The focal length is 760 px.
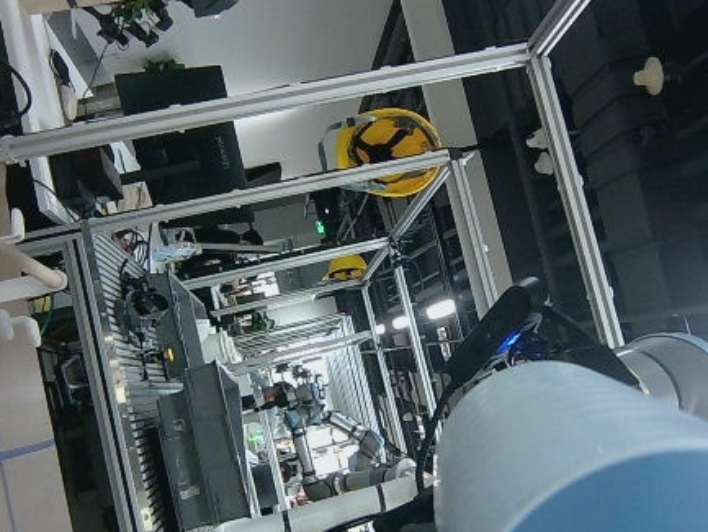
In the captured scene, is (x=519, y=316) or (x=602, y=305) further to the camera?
(x=602, y=305)

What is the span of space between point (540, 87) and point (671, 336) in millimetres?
796

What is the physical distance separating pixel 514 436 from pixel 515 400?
2.4 cm

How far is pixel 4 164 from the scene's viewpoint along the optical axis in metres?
1.246

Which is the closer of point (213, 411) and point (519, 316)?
point (519, 316)

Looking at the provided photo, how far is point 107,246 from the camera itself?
1989 millimetres

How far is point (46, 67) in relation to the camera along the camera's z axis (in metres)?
2.130

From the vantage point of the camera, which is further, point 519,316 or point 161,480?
point 161,480

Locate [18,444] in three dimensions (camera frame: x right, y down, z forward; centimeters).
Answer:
(-44.9, 24.0, 102.6)

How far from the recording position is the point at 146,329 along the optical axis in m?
2.089

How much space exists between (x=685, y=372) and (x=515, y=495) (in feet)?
1.473

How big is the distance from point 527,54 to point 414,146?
2.431 feet

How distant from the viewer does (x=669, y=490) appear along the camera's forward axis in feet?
0.546

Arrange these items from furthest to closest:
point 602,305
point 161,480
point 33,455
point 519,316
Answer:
point 161,480, point 602,305, point 33,455, point 519,316

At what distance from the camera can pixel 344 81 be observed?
1.278 m

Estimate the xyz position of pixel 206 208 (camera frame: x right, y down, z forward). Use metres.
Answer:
(-0.354, -0.137, 1.855)

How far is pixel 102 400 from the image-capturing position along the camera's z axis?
5.604 feet

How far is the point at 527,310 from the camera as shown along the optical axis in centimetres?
45.4

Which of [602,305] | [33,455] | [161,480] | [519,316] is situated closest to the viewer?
[519,316]

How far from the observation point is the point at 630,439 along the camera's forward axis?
12.7 cm

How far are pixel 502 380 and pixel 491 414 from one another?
0.024m

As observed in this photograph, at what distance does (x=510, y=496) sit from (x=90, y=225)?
1841 mm

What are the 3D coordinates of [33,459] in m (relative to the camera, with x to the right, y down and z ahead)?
(-0.448, 0.271, 1.070)
